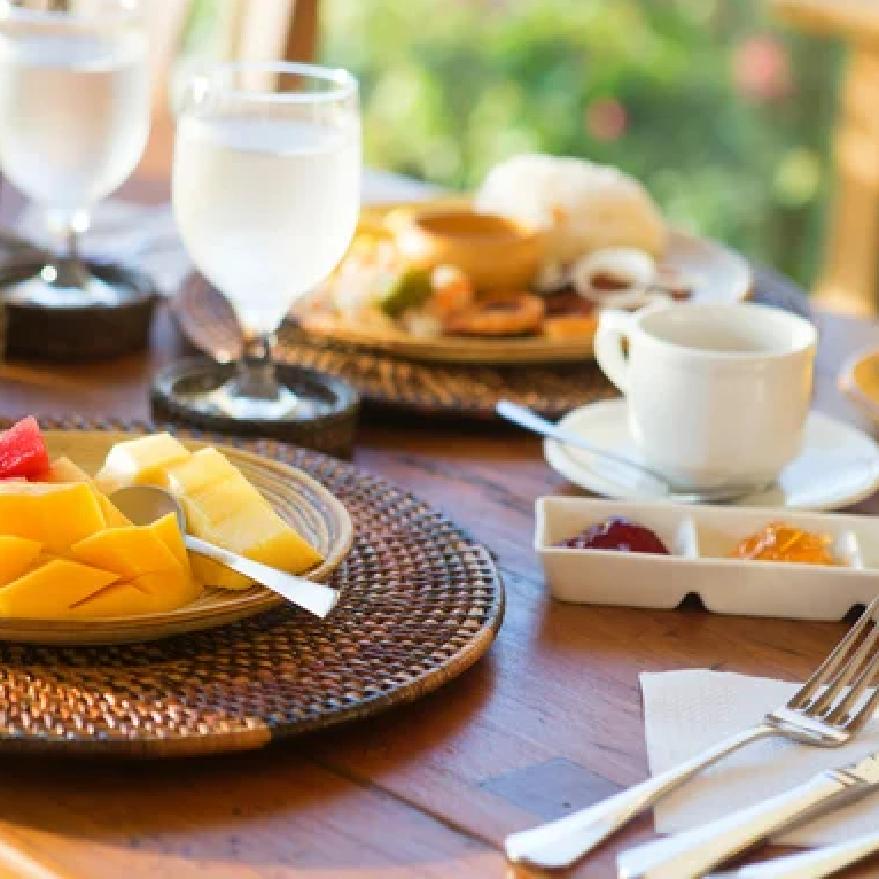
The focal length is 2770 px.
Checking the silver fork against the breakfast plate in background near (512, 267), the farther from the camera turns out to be the breakfast plate in background.
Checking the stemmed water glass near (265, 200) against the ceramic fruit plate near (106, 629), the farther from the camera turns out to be the stemmed water glass.
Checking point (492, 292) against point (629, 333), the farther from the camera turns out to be point (492, 292).
